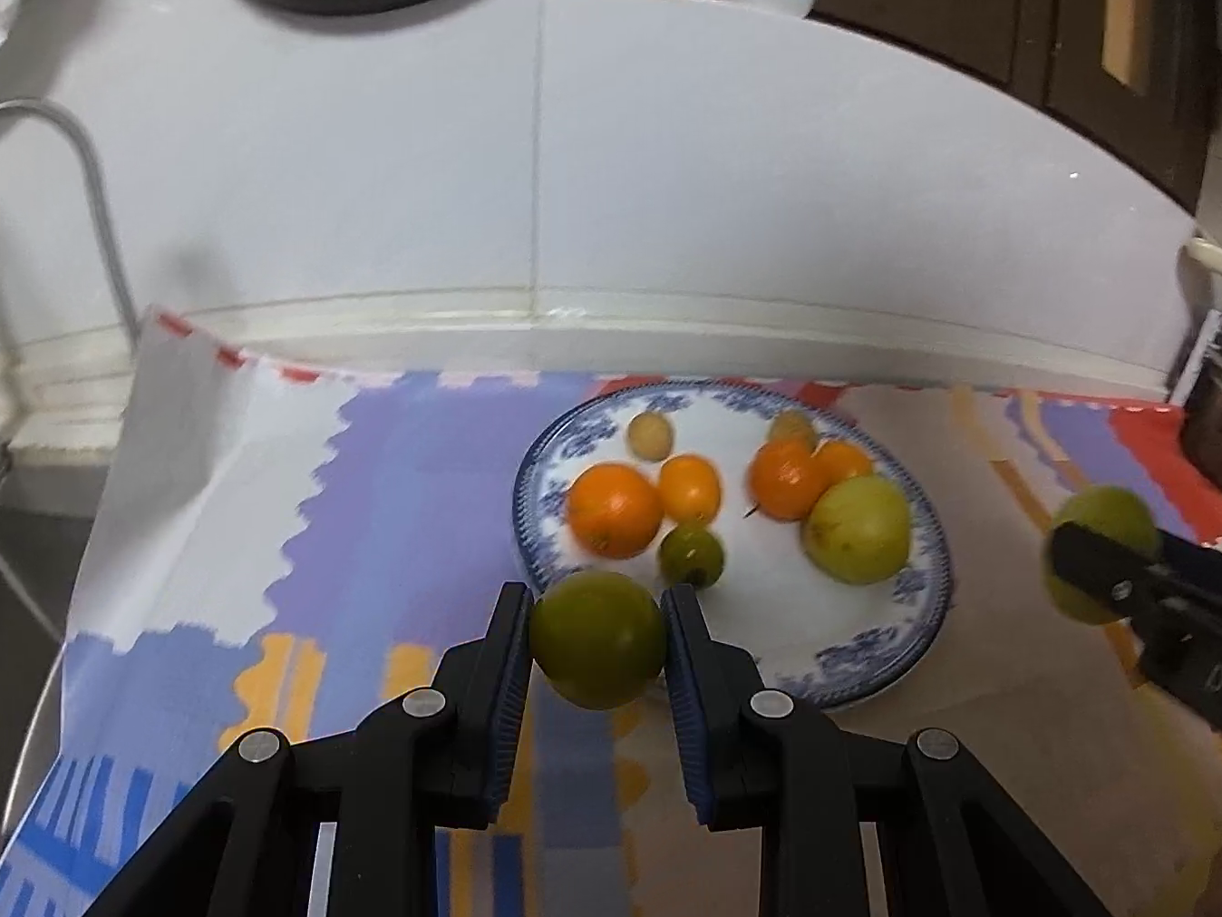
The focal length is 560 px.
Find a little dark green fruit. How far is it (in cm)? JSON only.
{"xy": [600, 638], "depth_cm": 10.2}
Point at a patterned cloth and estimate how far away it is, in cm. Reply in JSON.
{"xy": [297, 536], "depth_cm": 24.5}
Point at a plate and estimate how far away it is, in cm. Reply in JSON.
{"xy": [827, 642], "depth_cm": 20.8}
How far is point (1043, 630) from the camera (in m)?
0.21
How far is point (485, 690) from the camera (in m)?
0.08
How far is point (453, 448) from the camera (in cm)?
29.9
